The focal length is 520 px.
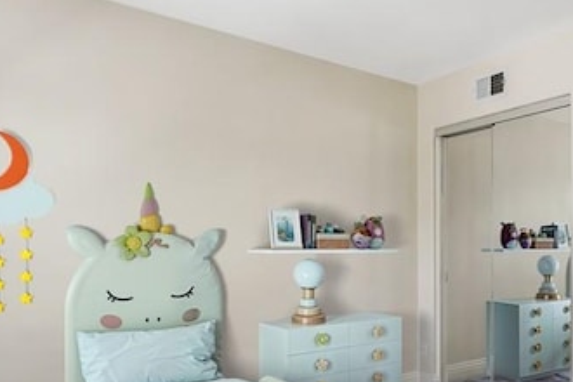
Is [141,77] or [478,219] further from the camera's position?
[478,219]

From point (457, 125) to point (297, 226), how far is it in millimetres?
1496

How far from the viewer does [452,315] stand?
3911 mm

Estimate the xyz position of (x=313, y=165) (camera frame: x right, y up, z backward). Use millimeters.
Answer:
(205, 163, -3714)

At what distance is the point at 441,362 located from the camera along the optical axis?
12.7 ft

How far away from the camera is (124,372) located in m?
2.53

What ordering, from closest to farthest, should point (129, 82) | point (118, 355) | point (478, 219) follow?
1. point (118, 355)
2. point (129, 82)
3. point (478, 219)

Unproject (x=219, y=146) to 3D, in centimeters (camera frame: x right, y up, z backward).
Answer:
(-38, 25, -337)

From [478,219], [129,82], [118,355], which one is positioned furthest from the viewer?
[478,219]

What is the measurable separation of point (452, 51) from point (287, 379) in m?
2.41

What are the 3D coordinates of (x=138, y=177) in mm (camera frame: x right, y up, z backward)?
(-791, 52, -3083)

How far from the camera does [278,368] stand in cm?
316

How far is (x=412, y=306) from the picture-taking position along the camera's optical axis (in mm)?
4045

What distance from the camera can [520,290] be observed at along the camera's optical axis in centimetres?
340

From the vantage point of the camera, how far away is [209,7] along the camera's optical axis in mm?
3142

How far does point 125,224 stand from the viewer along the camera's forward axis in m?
3.01

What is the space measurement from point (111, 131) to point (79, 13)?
610mm

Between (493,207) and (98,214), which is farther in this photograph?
(493,207)

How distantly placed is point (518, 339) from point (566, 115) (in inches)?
61.1

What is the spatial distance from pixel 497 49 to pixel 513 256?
141 centimetres

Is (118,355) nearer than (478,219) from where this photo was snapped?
Yes

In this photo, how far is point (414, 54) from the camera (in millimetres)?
3655

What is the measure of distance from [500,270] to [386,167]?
1.17 metres
